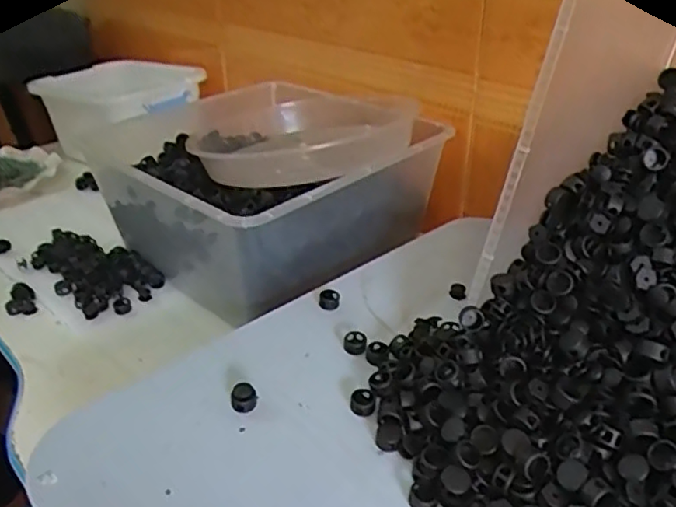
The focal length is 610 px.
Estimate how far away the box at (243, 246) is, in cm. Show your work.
Edges: (113, 222), (453, 130)
Physical size ≈ 38.1 cm
Apparent size = √((453 - 113)² + (222 - 130)²) = 352 px
Depth = focal length × physical size / apparent size = 610 × 38.1 / 352 = 66.0 cm
